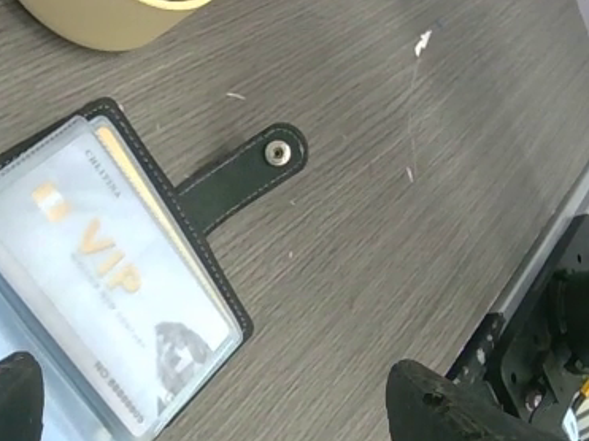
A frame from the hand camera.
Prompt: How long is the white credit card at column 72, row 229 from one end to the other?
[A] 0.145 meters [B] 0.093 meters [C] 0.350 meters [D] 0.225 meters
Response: B

